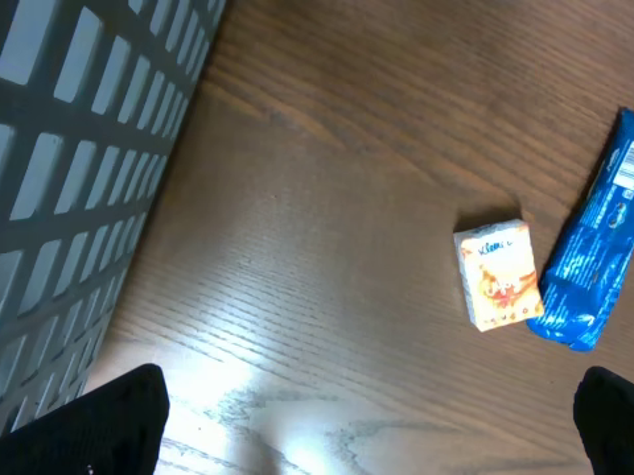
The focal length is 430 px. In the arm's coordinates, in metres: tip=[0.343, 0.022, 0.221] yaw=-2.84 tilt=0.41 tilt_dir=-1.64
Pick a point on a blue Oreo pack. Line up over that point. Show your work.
Blue Oreo pack: pixel (581, 283)
Spot straight below the gripper: (318, 260)
Offset right in the image: about 0.201 m
Offset up in the image: about -0.015 m
Image right, in the arm's axes = (cos(yaw), sin(yaw)) = (cos(-2.84), sin(-2.84)) = (-0.955, -0.297)
Image up, in the arm's axes = (-sin(yaw), cos(yaw)) = (0.297, -0.955)
Move = offset right * image right + offset up * image up = 0.201 * (-0.955, -0.297) + (-0.015) * (0.297, -0.955) = (-0.196, -0.045) m
Target = tip + move = (0.343, 0.022) + (-0.196, -0.045) = (0.147, -0.023) m
Length of the move = sqrt((-0.196)^2 + (-0.045)^2) = 0.201 m
Already lined up (within 0.02 m)? 0.201 >= 0.02, so no
